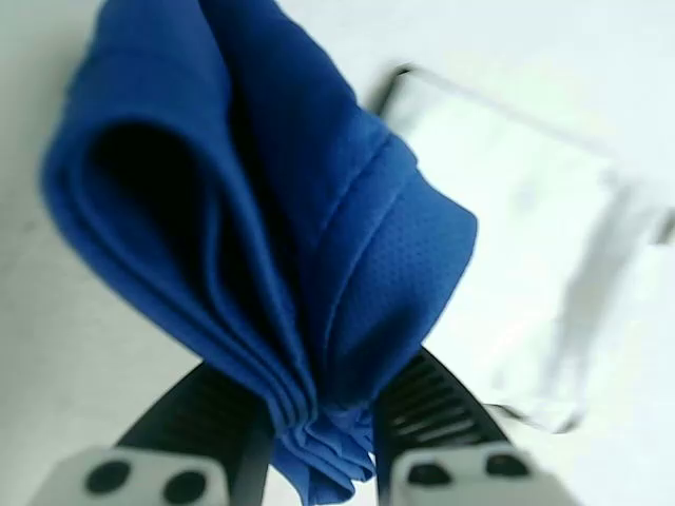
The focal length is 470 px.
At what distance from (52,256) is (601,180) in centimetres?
29.7

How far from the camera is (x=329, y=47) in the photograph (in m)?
0.27

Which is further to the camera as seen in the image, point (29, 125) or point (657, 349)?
point (657, 349)

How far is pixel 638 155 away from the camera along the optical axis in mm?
303

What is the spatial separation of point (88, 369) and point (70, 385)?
0.01m

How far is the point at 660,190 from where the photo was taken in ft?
1.01

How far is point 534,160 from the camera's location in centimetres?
25.9

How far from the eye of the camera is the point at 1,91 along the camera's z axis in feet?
0.78

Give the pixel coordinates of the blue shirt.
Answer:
(264, 190)

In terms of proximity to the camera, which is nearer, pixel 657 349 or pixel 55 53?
pixel 55 53

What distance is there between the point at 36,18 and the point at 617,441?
16.47 inches

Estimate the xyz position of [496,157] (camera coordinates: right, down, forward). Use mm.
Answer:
(79, -51, 255)

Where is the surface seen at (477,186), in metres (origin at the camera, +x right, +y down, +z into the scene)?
(0.068, -0.036, 0.251)

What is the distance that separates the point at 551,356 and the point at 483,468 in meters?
0.21

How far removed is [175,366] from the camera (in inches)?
10.18

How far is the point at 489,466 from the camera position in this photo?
0.08 meters

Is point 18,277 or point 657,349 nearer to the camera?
point 18,277

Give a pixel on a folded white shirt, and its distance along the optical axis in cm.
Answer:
(517, 242), 25.7 cm

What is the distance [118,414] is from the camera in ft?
0.83
